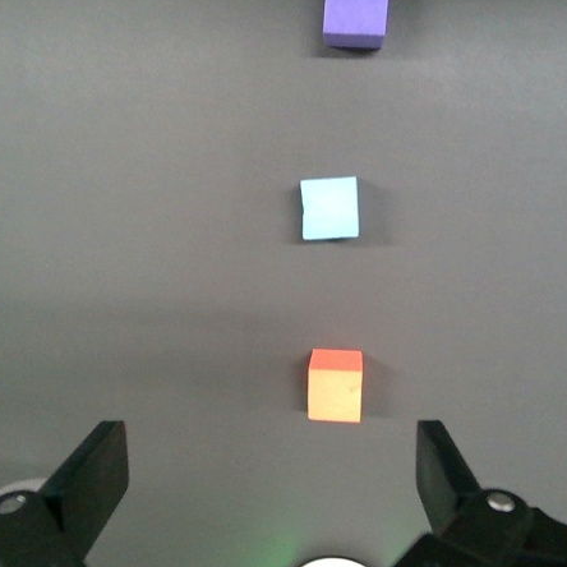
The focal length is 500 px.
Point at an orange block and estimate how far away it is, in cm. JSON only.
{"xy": [337, 386], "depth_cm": 55.8}
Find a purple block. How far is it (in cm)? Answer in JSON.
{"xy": [356, 7], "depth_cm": 47.9}
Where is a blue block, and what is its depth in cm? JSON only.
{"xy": [330, 207], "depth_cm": 52.3}
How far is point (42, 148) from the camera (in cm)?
60.4
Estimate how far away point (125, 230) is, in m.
0.612
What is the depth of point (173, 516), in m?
0.686
